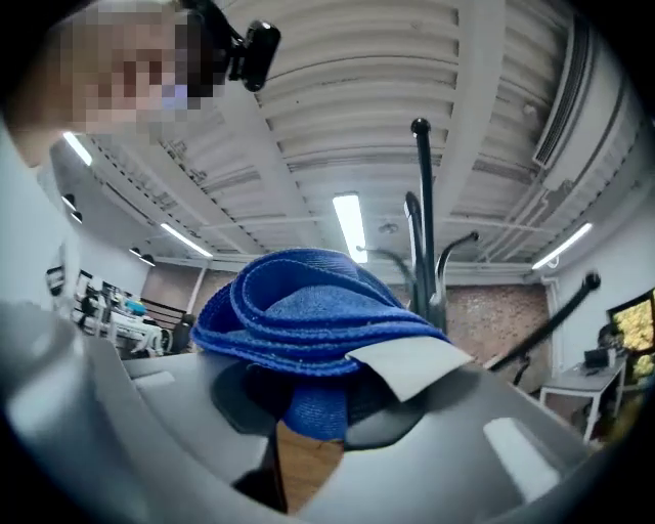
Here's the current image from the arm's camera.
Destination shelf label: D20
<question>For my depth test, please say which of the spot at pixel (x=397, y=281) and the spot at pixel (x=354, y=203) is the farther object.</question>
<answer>the spot at pixel (x=397, y=281)</answer>
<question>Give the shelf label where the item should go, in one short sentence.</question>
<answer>The item should go to the shelf labelled D20.</answer>
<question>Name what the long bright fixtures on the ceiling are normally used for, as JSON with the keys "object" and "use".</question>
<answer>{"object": "ceiling lights", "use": "lighting the room"}</answer>
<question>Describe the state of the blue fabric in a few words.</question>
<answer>Folded over in layers</answer>
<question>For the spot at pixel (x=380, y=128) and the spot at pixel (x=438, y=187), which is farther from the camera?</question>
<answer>the spot at pixel (x=438, y=187)</answer>
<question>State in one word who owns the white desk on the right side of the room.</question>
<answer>Unknown</answer>
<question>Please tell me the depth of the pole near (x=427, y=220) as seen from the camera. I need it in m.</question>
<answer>0.16 meters</answer>
